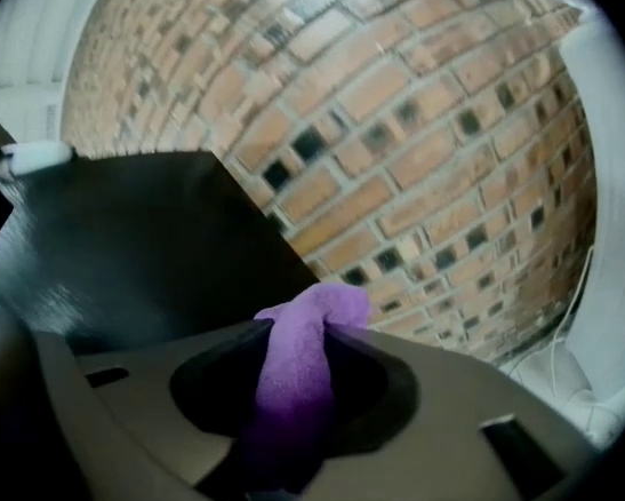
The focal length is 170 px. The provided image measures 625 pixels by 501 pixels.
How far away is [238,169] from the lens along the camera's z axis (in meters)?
0.277

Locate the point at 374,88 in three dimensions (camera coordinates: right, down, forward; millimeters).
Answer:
(95, -229, 183)

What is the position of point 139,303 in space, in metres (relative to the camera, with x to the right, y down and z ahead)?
(-0.139, 0.047, 0.099)

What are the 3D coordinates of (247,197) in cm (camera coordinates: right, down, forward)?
(-11.1, -9.0, 27.1)

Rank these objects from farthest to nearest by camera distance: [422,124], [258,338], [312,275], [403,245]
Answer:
[312,275], [403,245], [422,124], [258,338]

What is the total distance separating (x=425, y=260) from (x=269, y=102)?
389mm

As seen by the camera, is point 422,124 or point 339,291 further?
point 422,124

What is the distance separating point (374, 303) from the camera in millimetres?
369

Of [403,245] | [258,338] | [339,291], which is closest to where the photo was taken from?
[258,338]

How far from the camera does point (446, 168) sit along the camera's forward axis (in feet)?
0.720

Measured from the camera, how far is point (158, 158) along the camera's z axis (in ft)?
0.481

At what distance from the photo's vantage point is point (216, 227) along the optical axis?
0.198 m

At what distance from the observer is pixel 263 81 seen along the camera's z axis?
19.4cm

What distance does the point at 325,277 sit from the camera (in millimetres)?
358

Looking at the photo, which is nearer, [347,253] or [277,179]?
[277,179]

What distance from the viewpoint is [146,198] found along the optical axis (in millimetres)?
128

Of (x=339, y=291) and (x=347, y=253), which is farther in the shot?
(x=347, y=253)

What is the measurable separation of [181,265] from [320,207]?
22.3 centimetres

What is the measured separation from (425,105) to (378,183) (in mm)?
142

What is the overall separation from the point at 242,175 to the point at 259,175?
0.035 metres

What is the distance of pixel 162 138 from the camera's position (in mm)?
259

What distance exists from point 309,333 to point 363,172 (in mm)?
243

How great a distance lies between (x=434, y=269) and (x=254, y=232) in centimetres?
34.0
